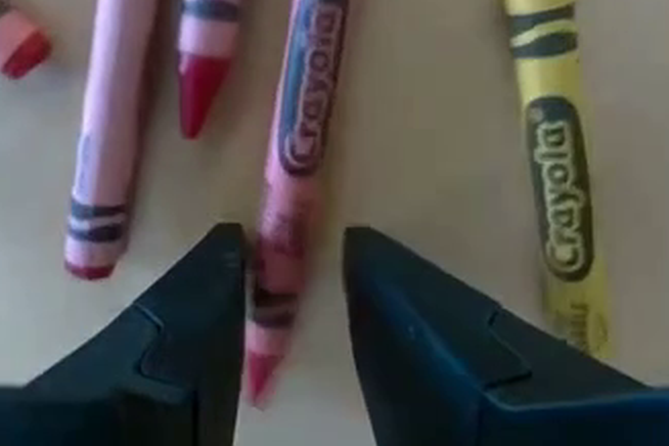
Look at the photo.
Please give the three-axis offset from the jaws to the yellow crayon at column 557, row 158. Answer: Along the gripper's own axes, the yellow crayon at column 557, row 158 is offset from the fingertips by 1.4 in right, 0.8 in up and 0.2 in back.
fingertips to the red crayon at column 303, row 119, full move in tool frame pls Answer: In the tool frame, the red crayon at column 303, row 119 is offset from the fingertips by 0.0 in left, 1.0 in up and 0.1 in back.
